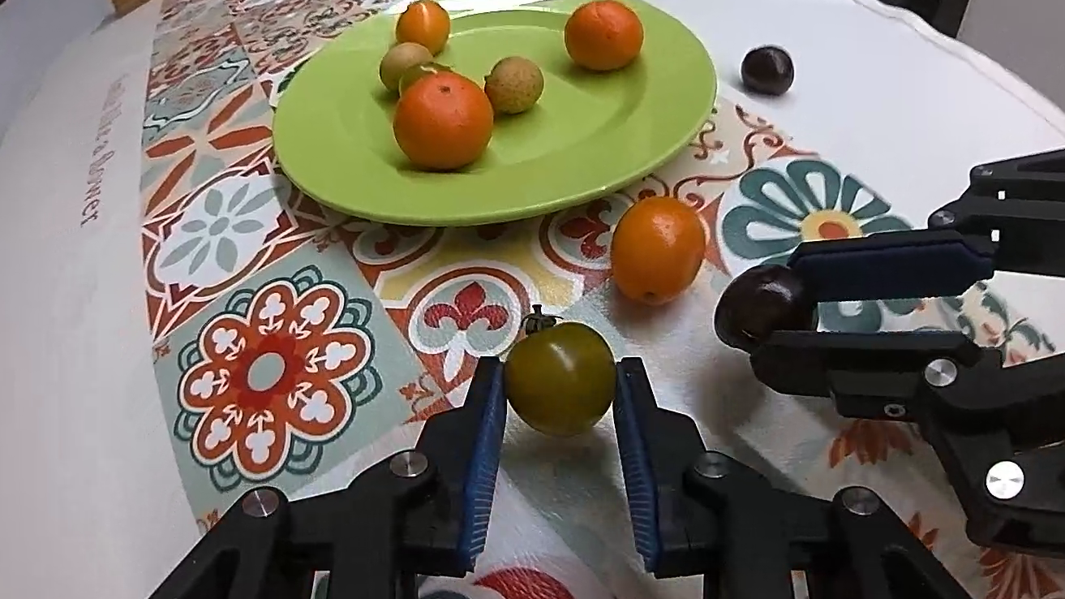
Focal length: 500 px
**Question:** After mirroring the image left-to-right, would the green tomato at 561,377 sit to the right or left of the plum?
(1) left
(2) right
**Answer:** 2

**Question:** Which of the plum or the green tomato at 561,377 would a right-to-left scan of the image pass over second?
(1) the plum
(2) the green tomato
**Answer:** 2

